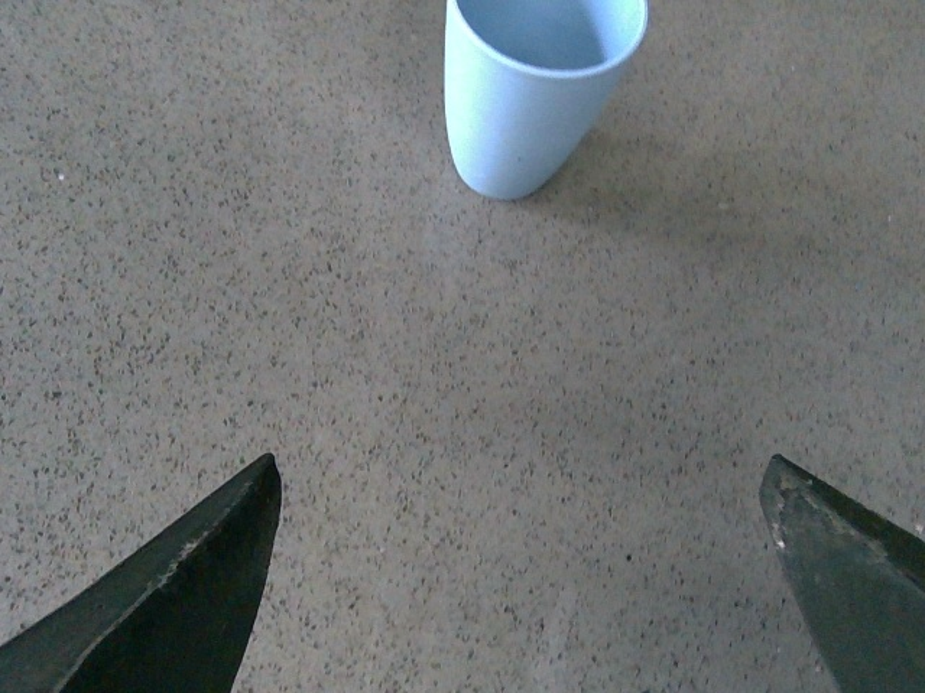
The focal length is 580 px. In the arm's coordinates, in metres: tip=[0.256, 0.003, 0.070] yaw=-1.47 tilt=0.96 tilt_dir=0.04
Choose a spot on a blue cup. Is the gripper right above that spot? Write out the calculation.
Blue cup: at (541, 75)
Spot straight below the gripper: (436, 563)
Error right in the picture ≈ 0.022 m
Error up in the picture ≈ 0.156 m
Picture right, in the arm's axes = (cos(yaw), sin(yaw)) = (cos(-1.47), sin(-1.47)) = (0.101, -0.995)
Picture up, in the arm's axes = (-sin(yaw), cos(yaw)) = (0.995, 0.101)
Move = error right · picture right + error up · picture up = 0.022 · (0.101, -0.995) + 0.156 · (0.995, 0.101) = (0.157, -0.006) m
Goal = tip + move = (0.256, 0.003) + (0.157, -0.006) = (0.413, -0.003) m
Distance to move = √(0.157² + (-0.006)²) = 0.157 m
Lined up (within 0.02 m)? 0.157 ≥ 0.02, so no
